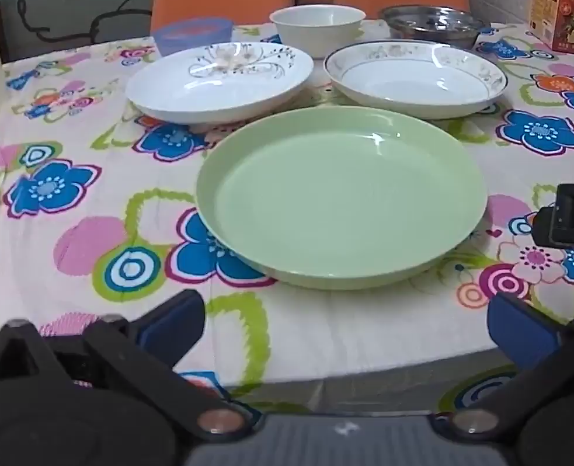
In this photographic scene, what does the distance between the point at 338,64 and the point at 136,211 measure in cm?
25.2

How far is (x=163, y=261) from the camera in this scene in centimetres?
24.7

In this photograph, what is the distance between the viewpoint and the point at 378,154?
32.0 centimetres

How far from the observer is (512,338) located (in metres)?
0.11

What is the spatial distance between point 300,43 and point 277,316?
0.37 metres

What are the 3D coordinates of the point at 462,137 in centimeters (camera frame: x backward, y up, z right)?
(-33.3, 7.8, 14.4)

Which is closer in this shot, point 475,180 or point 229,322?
point 229,322

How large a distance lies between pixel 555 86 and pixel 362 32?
0.934 feet

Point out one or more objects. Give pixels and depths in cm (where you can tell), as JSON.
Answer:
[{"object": "blue bowl", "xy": [192, 33]}, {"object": "steel bowl", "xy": [431, 25]}, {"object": "green plate", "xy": [342, 192], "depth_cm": 28.5}, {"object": "white bowl", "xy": [319, 27], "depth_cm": 44.4}]

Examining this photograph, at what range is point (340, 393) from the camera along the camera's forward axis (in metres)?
0.19

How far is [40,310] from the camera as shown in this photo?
0.22 metres

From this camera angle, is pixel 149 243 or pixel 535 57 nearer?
pixel 149 243

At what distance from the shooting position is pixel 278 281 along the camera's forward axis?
23.1cm

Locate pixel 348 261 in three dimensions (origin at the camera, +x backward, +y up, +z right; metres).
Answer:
(-0.238, -0.016, 0.034)

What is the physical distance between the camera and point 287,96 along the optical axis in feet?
1.15

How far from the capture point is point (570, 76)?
1.449ft

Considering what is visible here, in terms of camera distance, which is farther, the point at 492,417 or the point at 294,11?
the point at 294,11

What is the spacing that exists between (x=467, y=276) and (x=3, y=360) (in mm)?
214
